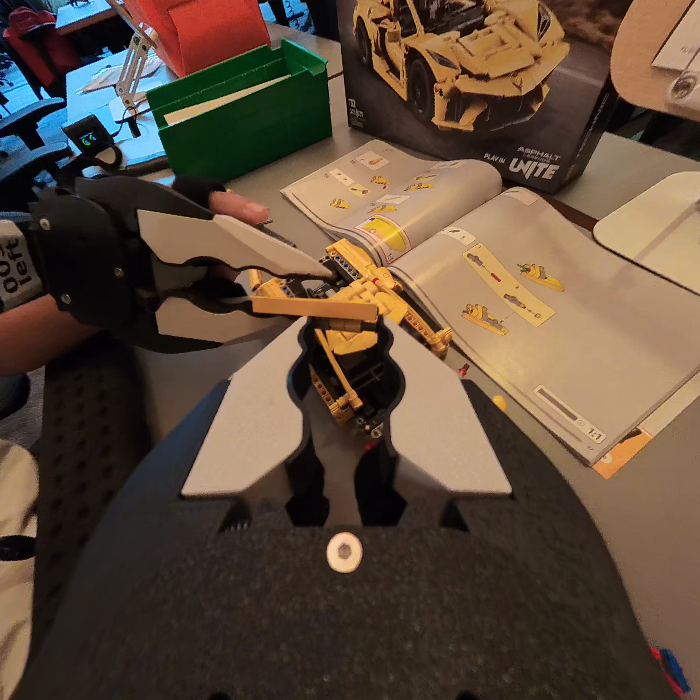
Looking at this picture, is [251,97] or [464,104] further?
[251,97]

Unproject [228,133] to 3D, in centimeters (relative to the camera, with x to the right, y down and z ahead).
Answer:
(-19.2, -34.1, 46.2)

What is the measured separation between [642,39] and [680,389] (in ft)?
0.869

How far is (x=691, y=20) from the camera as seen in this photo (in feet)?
0.646

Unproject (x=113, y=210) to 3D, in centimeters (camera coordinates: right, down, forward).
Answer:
(-12.2, -7.2, 15.2)

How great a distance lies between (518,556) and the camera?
5.2cm

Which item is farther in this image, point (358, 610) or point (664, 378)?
point (664, 378)

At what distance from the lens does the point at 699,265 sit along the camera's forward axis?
0.274 m

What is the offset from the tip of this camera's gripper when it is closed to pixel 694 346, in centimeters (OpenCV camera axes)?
(28.2, 1.2, 8.8)

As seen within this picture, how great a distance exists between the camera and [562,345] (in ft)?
0.852

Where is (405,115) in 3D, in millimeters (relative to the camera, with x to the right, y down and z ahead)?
(83, -351, 439)

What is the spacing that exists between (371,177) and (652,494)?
46.6 cm

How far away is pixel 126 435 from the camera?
0.268 meters

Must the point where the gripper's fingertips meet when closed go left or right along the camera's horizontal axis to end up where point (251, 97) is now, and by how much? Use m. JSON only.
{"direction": "left", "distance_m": 0.147}

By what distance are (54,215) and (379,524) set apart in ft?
0.888

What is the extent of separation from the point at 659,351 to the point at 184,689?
34.7 centimetres

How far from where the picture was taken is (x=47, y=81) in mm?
2019

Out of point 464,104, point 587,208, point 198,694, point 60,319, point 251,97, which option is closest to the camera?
point 198,694

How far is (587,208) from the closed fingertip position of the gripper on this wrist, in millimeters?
366

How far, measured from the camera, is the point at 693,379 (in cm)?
22.8

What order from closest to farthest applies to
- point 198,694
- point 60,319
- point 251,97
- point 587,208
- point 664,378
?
point 198,694 < point 664,378 < point 60,319 < point 587,208 < point 251,97

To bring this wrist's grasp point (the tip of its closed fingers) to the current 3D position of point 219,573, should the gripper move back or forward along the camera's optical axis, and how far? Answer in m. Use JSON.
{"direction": "back", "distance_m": 0.105}

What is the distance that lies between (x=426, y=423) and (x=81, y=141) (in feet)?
3.245

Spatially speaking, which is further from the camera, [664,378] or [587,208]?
[587,208]

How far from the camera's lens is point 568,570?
51 mm

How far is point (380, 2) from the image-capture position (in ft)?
1.214

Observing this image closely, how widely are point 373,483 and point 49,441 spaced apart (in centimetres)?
30.5
